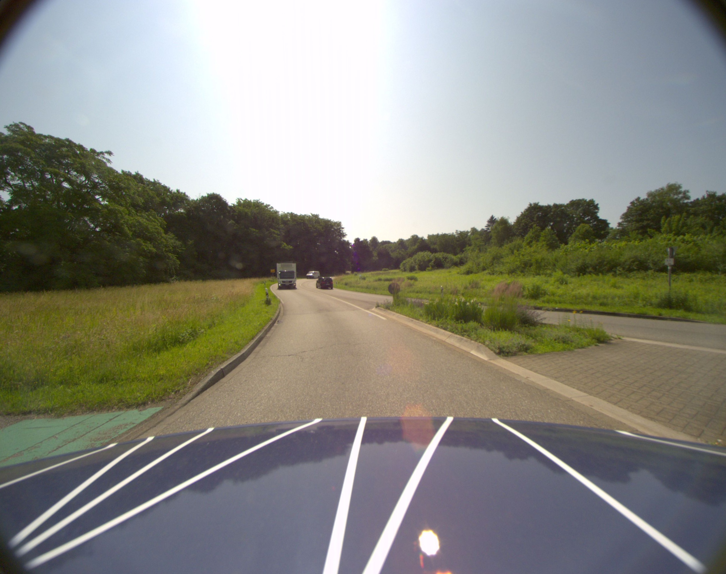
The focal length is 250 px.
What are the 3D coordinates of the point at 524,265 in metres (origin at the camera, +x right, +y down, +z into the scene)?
(16.87, -2.51, 26.86)

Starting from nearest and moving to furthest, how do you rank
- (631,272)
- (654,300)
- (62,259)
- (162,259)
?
(654,300) → (631,272) → (62,259) → (162,259)

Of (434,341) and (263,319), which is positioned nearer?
(434,341)

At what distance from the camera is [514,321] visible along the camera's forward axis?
21.9ft

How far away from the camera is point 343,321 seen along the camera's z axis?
10.5m

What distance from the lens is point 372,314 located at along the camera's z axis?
1155 cm

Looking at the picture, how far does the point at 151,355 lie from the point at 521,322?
9081 millimetres

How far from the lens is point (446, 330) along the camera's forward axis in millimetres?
6901

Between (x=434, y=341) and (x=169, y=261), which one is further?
(x=169, y=261)

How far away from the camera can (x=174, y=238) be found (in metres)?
53.2

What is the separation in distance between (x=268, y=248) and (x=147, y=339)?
67.5 meters

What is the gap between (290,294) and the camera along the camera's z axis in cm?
2576

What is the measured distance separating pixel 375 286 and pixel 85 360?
88.9 ft

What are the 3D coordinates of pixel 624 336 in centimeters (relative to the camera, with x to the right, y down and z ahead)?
(681, 122, 667)

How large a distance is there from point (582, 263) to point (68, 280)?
50328 mm

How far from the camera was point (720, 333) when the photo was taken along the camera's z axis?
274 inches

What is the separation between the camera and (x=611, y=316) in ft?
32.9

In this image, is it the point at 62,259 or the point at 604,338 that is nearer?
the point at 604,338

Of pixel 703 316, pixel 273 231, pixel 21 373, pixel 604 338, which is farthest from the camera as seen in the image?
pixel 273 231

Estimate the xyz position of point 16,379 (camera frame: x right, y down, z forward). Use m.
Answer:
(-5.42, 1.39, 3.97)

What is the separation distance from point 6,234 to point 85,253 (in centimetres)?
894

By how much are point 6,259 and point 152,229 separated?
14.0m

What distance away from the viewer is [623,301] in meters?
11.2
